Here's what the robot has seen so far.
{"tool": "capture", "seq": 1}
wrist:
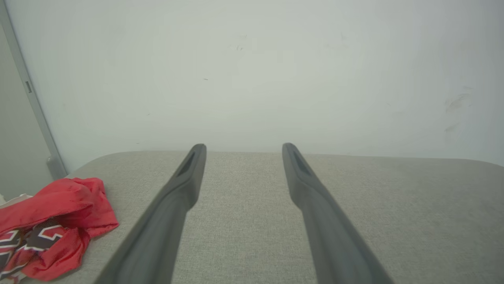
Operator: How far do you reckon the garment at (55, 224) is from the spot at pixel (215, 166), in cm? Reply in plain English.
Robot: Straight-line distance, the garment at (55, 224) to the spot at pixel (215, 166): 26.2 cm.
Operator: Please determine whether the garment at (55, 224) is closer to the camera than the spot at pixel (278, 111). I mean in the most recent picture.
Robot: yes
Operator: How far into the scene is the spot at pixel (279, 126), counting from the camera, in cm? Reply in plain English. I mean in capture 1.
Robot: The spot at pixel (279, 126) lies at roughly 66.5 cm from the camera.
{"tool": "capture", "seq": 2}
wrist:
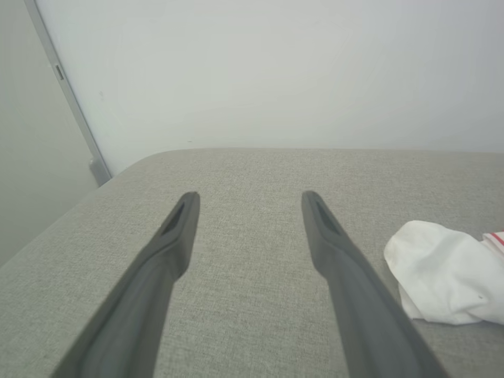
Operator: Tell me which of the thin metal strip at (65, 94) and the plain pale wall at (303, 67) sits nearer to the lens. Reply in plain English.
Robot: Measured from the camera, the closer of the thin metal strip at (65, 94) and the plain pale wall at (303, 67) is the plain pale wall.
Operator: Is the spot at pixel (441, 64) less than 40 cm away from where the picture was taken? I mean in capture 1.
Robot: no
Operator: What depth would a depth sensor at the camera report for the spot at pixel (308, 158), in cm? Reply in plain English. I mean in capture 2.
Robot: The spot at pixel (308, 158) has a depth from the camera of 40.5 cm.
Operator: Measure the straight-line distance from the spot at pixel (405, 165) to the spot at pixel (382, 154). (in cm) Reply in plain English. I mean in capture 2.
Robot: Taking depth into account, the spot at pixel (405, 165) and the spot at pixel (382, 154) are 5.0 cm apart.
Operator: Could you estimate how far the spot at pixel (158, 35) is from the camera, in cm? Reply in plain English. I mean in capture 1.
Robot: The spot at pixel (158, 35) lies at roughly 56.3 cm from the camera.
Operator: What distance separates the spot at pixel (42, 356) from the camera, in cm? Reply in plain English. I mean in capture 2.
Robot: As far as I can tell, the spot at pixel (42, 356) is 19.9 cm from the camera.
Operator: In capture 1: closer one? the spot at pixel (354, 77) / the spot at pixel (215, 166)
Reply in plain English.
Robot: Measured from the camera, the closer of the spot at pixel (354, 77) and the spot at pixel (215, 166) is the spot at pixel (215, 166).
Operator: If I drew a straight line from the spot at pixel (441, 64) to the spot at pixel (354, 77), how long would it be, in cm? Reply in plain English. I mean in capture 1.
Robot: Measured point to point, the spot at pixel (441, 64) and the spot at pixel (354, 77) are 28.2 cm apart.
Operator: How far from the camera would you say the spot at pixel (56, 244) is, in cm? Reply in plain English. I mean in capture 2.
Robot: The spot at pixel (56, 244) has a depth from the camera of 31.3 cm.
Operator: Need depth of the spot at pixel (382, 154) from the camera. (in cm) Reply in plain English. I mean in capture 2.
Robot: The camera sees the spot at pixel (382, 154) at a depth of 39.4 cm.
